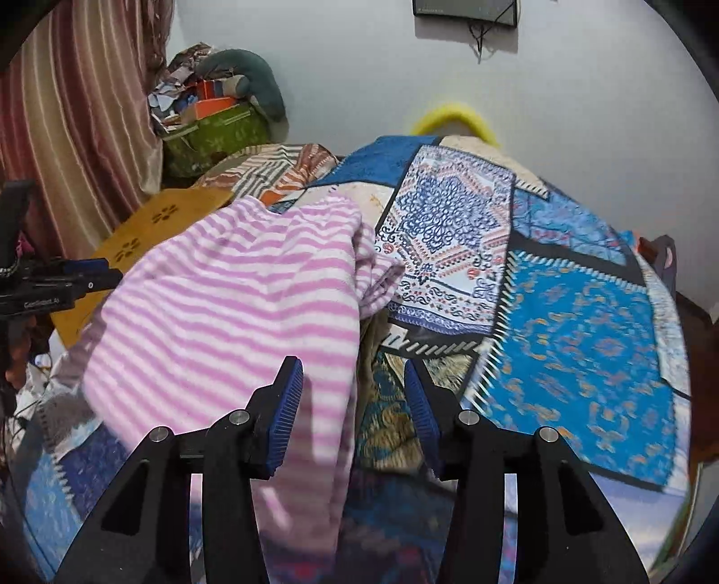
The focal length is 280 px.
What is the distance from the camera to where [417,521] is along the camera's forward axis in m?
0.116

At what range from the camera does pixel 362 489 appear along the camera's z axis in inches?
5.54

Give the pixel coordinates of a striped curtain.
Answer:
(81,112)

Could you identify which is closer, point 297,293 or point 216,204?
point 297,293

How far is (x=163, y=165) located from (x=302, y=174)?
1.161 meters

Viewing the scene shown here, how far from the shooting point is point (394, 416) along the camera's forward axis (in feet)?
0.624

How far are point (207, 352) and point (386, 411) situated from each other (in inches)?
5.27

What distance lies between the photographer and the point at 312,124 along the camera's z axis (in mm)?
1225

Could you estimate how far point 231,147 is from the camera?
1.140 meters

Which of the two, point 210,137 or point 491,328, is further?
point 210,137

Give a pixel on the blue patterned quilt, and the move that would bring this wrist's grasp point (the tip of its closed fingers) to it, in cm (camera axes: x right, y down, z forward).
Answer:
(584, 342), offset (22.7, 0.5, 6.7)

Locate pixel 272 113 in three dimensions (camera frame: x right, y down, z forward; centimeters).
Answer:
(-40.6, -97.2, 117.5)

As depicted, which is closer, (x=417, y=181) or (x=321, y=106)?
(x=417, y=181)

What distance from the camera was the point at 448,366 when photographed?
0.711 ft

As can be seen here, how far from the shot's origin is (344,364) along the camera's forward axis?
0.132 meters

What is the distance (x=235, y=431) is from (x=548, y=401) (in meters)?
0.208

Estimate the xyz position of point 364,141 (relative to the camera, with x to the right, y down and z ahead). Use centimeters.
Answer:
(6.9, -77.5, 120.0)

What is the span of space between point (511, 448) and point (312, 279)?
0.438 feet

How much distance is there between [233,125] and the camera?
3.558 ft
